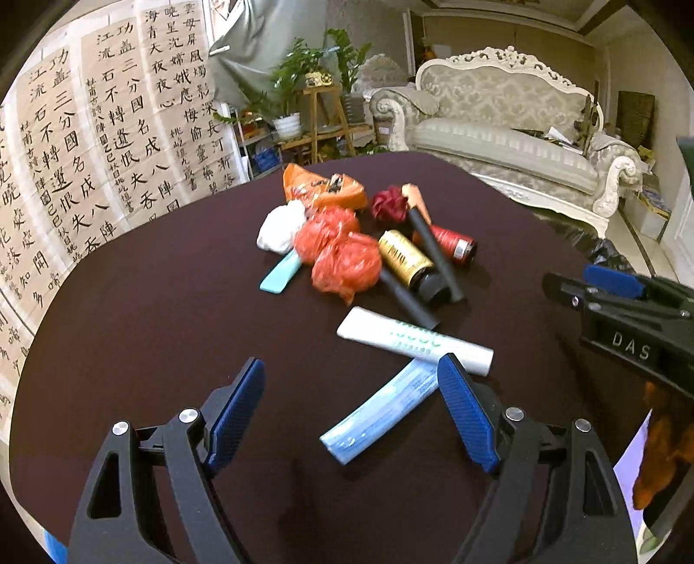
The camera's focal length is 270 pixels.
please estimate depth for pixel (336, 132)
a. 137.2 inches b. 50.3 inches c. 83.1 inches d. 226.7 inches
b.
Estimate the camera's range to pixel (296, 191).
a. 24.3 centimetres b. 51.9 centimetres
a.
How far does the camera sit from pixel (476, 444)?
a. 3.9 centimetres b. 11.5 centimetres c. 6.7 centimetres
c.
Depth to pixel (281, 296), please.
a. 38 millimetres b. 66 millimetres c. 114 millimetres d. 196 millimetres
d.
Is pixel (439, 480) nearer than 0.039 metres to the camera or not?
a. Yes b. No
b.
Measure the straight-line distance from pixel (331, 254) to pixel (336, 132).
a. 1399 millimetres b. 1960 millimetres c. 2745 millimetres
a.
